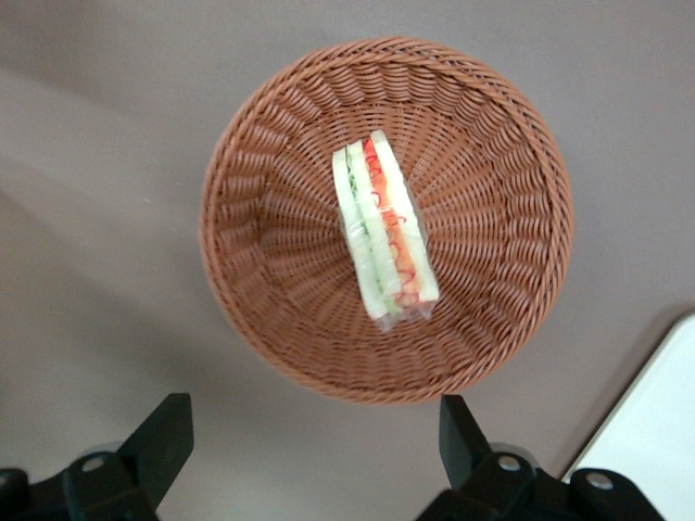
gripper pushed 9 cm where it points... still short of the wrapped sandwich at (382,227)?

yes

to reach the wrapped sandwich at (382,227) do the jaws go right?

yes

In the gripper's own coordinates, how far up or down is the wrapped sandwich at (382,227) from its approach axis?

up 5.8 cm

